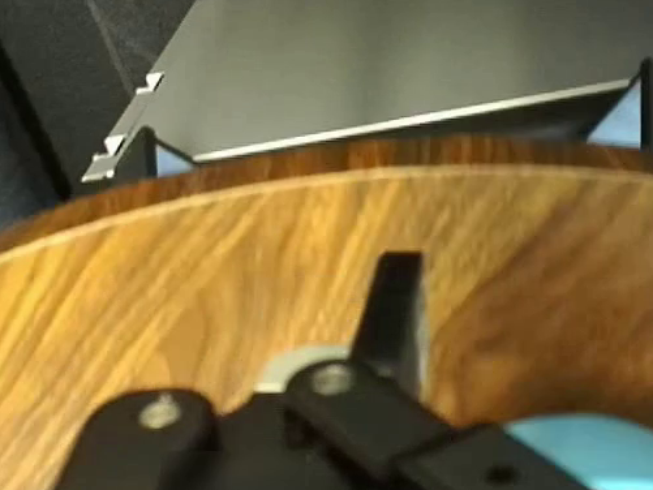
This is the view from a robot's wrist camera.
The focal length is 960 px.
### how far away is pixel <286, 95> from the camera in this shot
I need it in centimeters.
roughly 88.2 centimeters

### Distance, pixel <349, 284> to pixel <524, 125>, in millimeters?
roughly 477 millimeters

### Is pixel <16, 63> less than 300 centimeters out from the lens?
yes

